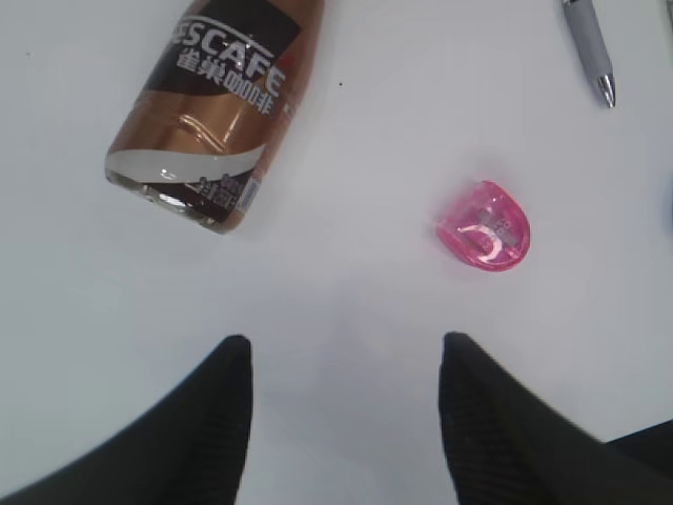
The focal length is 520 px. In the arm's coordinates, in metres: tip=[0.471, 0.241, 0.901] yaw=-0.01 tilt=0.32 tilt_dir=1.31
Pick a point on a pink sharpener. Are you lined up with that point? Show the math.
Pink sharpener: pixel (485, 228)
Spot straight below the gripper: (321, 283)
Error right in the picture ≈ 0.078 m
Error up in the picture ≈ 0.028 m
Picture right, in the arm's axes = (cos(yaw), sin(yaw)) = (cos(-0.01), sin(-0.01)) = (1.000, -0.010)
Picture up, in the arm's axes = (-sin(yaw), cos(yaw)) = (0.010, 1.000)
Move = error right × picture right + error up × picture up = 0.078 × (1.000, -0.010) + 0.028 × (0.010, 1.000) = (0.078, 0.027) m
Goal = tip + move = (0.471, 0.241) + (0.078, 0.027) = (0.549, 0.268) m
Length of the move = √(0.078² + 0.027²) = 0.083 m
Lined up (within 0.02 m)? 0.083 ≥ 0.02, so no
